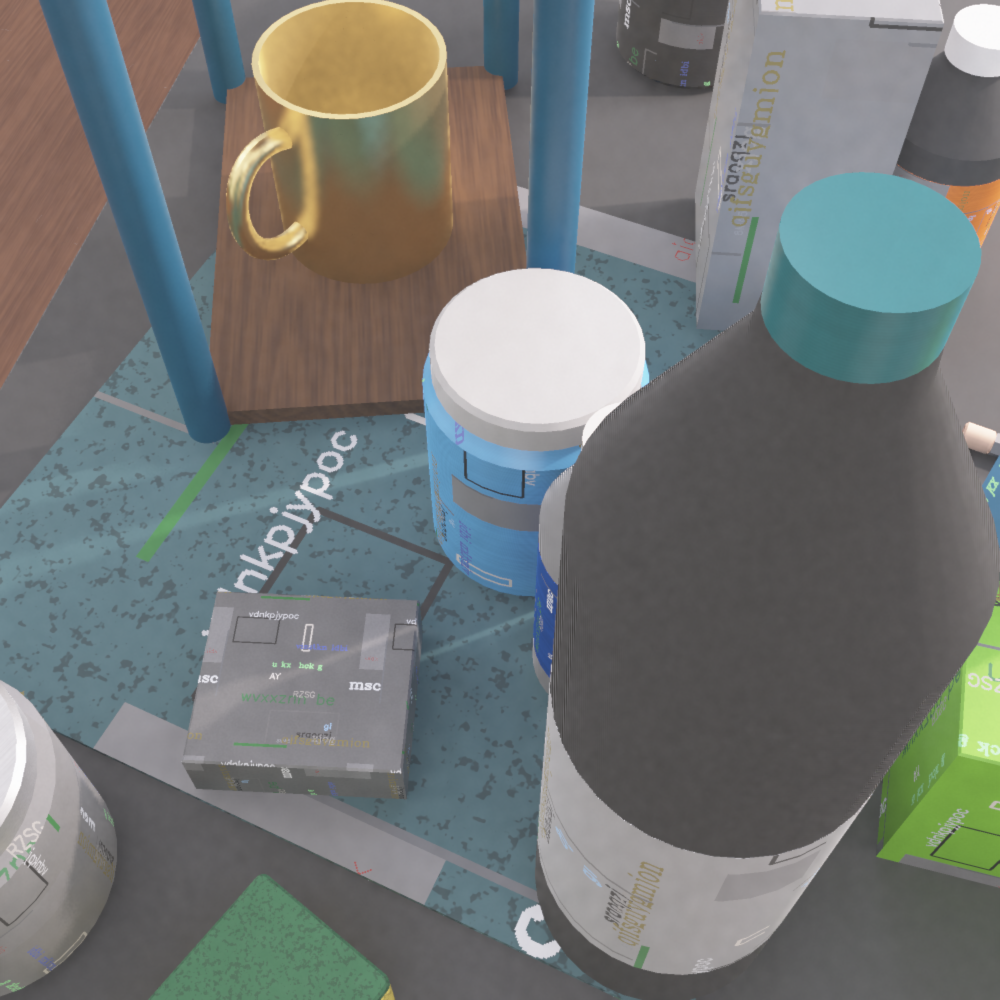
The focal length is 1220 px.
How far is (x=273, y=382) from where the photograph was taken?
55.7 cm

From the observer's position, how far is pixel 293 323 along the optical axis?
0.577m

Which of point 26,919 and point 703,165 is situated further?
point 703,165

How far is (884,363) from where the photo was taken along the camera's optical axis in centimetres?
18.4

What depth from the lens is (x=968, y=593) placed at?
0.740 feet

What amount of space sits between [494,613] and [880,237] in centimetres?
33.4

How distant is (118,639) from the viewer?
49.4 centimetres

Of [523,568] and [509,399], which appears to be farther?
[523,568]

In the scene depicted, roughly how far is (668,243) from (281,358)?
207 mm

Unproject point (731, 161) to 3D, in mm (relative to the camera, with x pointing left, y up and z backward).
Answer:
(-96, 140, -503)

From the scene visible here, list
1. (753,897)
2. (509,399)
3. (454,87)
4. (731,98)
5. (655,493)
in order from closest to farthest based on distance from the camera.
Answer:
(655,493), (753,897), (509,399), (731,98), (454,87)

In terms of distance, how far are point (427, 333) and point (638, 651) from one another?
36.5 cm

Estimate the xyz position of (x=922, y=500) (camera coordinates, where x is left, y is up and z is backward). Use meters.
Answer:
(-0.072, 0.000, -0.207)

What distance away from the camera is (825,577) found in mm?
209

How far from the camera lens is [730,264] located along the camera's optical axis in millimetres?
551

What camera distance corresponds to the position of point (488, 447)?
0.427m

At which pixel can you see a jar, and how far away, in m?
(517,408), 0.415 m

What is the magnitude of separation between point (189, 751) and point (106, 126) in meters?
0.218
